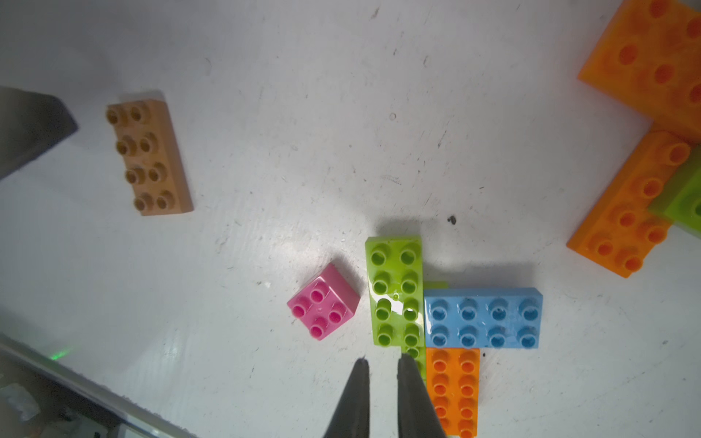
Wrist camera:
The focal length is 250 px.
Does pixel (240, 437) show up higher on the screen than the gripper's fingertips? No
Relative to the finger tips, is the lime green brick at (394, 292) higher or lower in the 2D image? Higher
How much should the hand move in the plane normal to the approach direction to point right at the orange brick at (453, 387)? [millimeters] 57 millimeters right, 71 millimeters down
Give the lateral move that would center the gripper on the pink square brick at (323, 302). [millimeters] 26 millimeters left
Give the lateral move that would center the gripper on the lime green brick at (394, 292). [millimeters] 17 millimeters right
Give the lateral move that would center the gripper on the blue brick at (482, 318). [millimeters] 66 millimeters right
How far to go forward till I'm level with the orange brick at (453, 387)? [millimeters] Approximately 37 millimeters
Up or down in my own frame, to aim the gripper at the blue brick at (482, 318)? Down
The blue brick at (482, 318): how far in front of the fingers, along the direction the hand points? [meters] Approximately 0.042 meters
